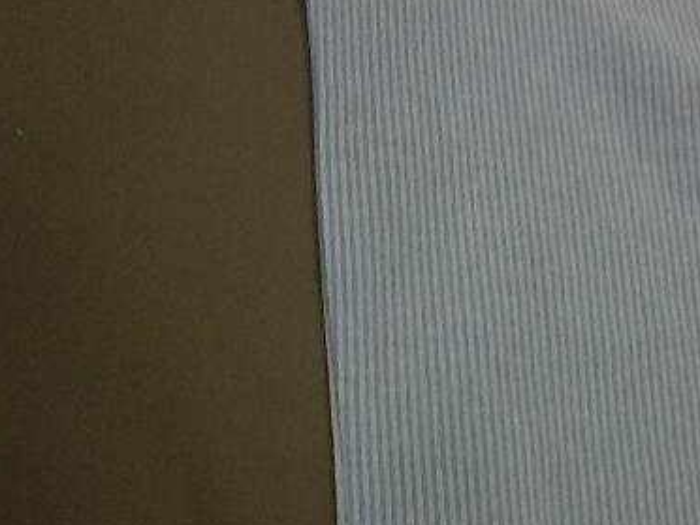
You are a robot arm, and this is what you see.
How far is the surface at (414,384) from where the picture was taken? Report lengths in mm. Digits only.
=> 216
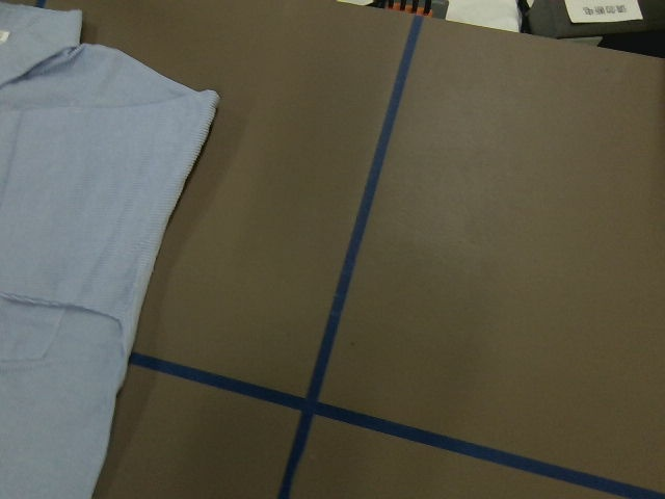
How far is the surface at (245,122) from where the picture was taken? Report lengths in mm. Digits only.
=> 468
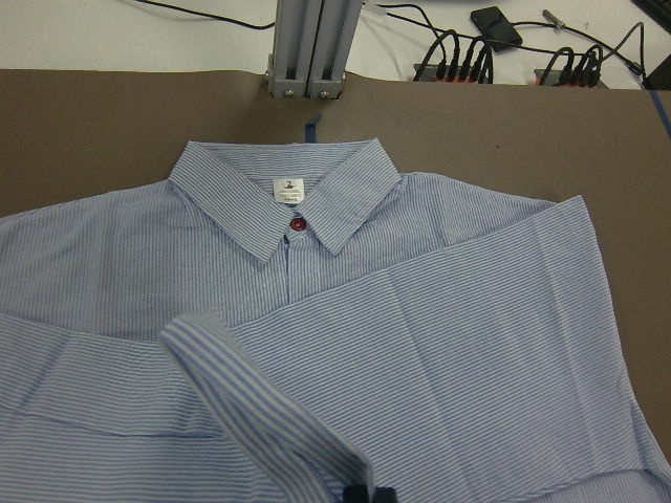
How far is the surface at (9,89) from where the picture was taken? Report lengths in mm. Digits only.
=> 403
